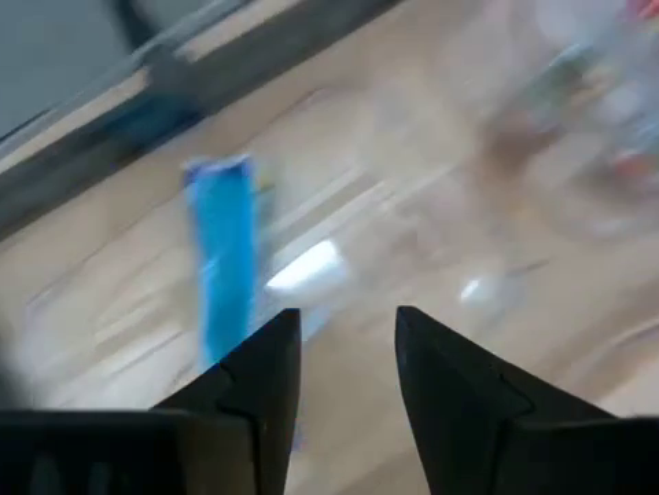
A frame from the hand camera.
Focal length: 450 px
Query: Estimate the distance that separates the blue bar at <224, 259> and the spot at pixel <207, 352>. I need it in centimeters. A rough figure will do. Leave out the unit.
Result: 5
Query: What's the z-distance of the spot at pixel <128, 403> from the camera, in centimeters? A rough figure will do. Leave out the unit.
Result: 20
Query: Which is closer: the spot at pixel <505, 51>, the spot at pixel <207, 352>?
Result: spot at pixel <207, 352>
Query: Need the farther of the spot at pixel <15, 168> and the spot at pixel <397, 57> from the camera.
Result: spot at pixel <397, 57>
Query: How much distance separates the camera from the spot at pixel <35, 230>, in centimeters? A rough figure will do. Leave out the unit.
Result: 22
